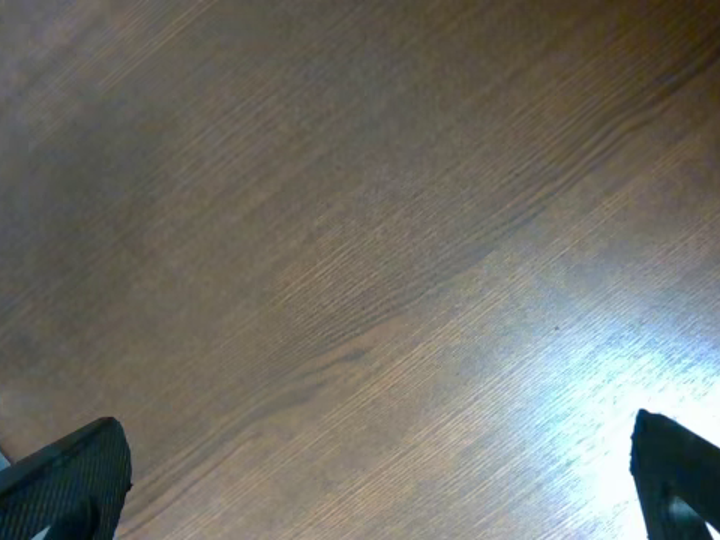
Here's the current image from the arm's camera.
Judging by eye, point column 489, row 416 is 345 millimetres from the camera.
From the viewpoint of this photo, point column 554, row 423 is 343 millimetres away.
Point column 303, row 210 appears at a camera distance of 357 millimetres.
Measured from the camera, the closer of point column 192, row 144 and point column 92, row 483 is point column 92, row 483.
